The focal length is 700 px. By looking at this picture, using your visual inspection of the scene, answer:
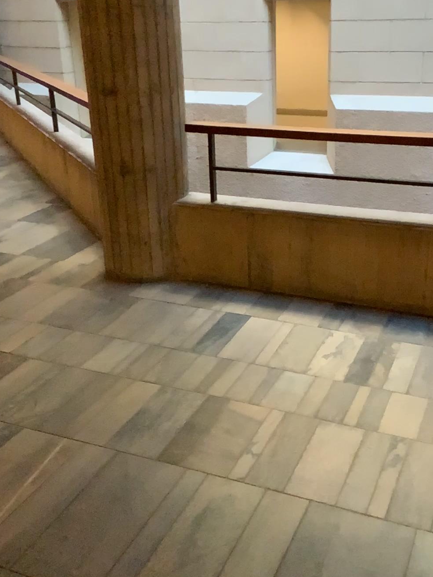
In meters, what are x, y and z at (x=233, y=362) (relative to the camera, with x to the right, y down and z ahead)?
(0.08, 0.34, 3.23)

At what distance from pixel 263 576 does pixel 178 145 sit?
2.48 metres

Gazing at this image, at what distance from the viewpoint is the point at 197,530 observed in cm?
227

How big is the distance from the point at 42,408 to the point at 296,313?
140 cm

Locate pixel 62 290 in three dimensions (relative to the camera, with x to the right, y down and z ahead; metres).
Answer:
(-0.88, 0.01, 4.07)

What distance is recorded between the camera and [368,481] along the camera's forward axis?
243cm

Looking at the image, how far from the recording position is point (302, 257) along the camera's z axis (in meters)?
3.79

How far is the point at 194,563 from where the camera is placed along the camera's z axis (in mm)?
2141

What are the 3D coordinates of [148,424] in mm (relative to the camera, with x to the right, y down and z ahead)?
(-266, 533, 2809)

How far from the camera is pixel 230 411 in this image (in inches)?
113

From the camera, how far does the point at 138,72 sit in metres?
3.67

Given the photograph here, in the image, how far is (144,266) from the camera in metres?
4.12

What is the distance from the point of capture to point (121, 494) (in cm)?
244

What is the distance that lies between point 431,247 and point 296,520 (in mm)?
1739

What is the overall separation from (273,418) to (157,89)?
1920 mm

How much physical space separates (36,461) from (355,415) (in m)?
1.23

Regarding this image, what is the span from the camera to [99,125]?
379 cm

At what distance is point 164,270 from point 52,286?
653 mm
